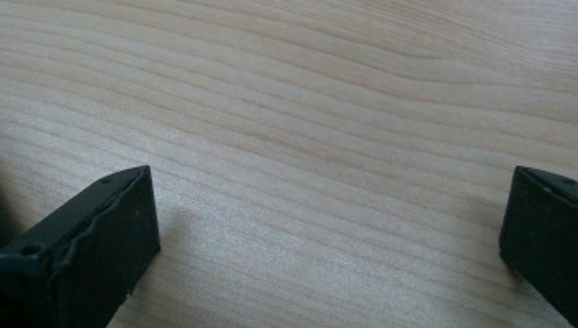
Find the distance between the spot at [528, 20] and the camera. I need it in inches.
5.0
What's the difference between how far the spot at [231, 204] is and how far the spot at [542, 273] is from the camera? I need it in inches.
1.1
What distance separates the spot at [22, 202] from the camera? I need it in inches.
4.0
How far would I have to move to get from the spot at [231, 204] to the spot at [542, 273] in a straight line? I need it in inches.
2.9
